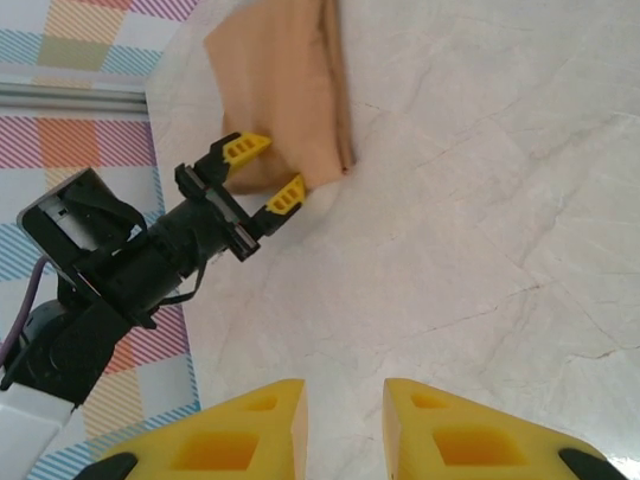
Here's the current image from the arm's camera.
Prompt: please estimate depth for pixel (565, 172)
Response: About 0.273 m

Prompt: I'd like to know which is nearer the camera: pixel (256, 445) or pixel (488, 371).
Response: Pixel (256, 445)

Prompt: Report the point-to-point distance between pixel (565, 172) and pixel (327, 70).
Response: About 0.225 m

Prompt: How far does pixel (110, 461) sit from pixel (488, 371)?
Response: About 0.315 m

Prompt: Let me know the depth of pixel (184, 397).
Response: About 0.829 m

Prompt: i need the depth for pixel (110, 461)
Response: About 0.064 m

Prompt: Need the farther of pixel (199, 24) and pixel (327, 70) from the camera.
Response: Pixel (199, 24)

